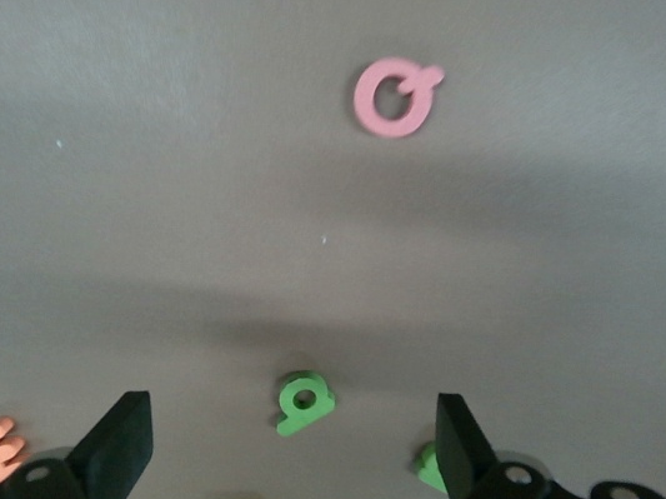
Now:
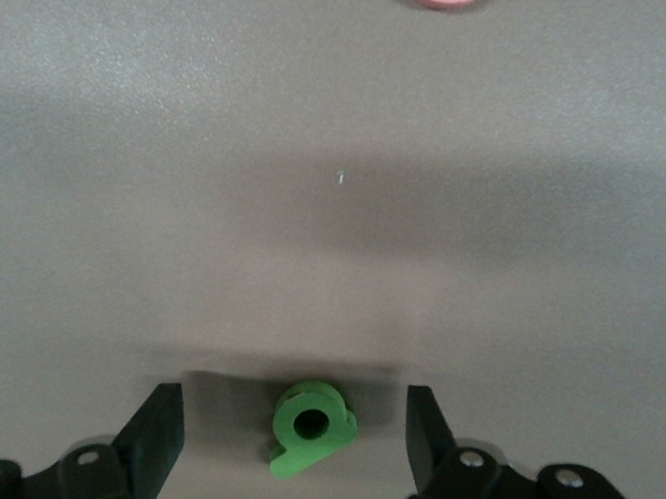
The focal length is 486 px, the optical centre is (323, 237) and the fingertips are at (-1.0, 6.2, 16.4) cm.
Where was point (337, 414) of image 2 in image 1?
[322, 392]
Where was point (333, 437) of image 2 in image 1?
[319, 407]
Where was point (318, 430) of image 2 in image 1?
[309, 403]
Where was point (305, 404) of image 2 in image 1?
[300, 386]
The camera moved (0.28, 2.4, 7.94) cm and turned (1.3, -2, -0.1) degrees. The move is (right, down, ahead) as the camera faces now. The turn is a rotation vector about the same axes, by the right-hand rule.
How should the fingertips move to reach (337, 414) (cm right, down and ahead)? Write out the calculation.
Same point in image 1: (322, 392)
Lens distortion: small
Corrected for the turn = (322, 392) rotated by (-1.3, 2, 0.1) degrees = (339, 404)
Shift in y = 404 - 414 = -10 px
Pixels from centre = 404 - 237 = 167 px
Depth = (focal length * move down - pixels from centre * move ahead) / shift = (486 * 2.4 - 167 * 7.94) / (-10) = (1166.4 - 1325.98) / (-10) = -159.58 / (-10) = 16.0 cm
Right of the camera = (x - centre x) * depth / focal length = (337 - 323) * 16.0 / 486 = 0.5 cm
Down from the camera = (y - centre y) * depth / focal length = (414 - 237) * 16.0 / 486 = 5.8 cm
From the fingertips = (right, down, depth) - fingertips = (0.5, 5.8, 16.0) - (-1.0, 6.2, 16.4) = (1.5, -0.4, -0.4) cm
Between the fingers? yes
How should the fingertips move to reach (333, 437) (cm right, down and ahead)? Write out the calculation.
Same point in image 1: (319, 407)
Lens distortion: small
Corrected for the turn = (319, 407) rotated by (-1.3, 2, 0.1) degrees = (336, 420)
Shift in y = 420 - 437 = -17 px
Pixels from centre = 420 - 237 = 183 px
Depth = (focal length * move down - pixels from centre * move ahead) / shift = (486 * 2.4 - 183 * 7.94) / (-17) = (1166.4 - 1453.02) / (-17) = -286.62 / (-17) = 16.9 cm
Right of the camera = (x - centre x) * depth / focal length = (333 - 323) * 16.9 / 486 = 0.3 cm
Down from the camera = (y - centre y) * depth / focal length = (437 - 237) * 16.9 / 486 = 7.0 cm
From the fingertips = (right, down, depth) - fingertips = (0.3, 7.0, 16.9) - (-1.0, 6.2, 16.4) = (1.3, 0.8, 0.5) cm
Between the fingers? yes
